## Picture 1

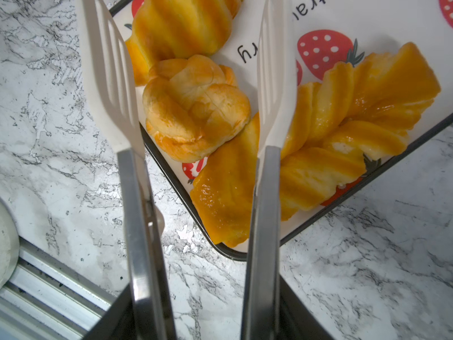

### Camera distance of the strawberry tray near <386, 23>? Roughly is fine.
around 197 mm

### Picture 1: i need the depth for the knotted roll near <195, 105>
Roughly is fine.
around 152 mm

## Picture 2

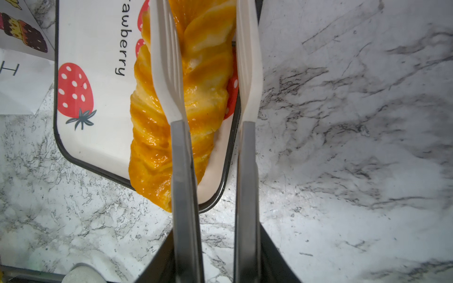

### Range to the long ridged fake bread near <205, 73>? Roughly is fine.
around 131 mm

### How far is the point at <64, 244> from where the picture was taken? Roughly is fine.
around 280 mm

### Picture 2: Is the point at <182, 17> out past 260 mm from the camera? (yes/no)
no

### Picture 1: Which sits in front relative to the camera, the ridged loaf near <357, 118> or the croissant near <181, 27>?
the croissant

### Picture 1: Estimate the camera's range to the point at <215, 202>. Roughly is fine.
around 157 mm

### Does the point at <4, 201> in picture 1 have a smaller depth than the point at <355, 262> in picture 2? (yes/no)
no

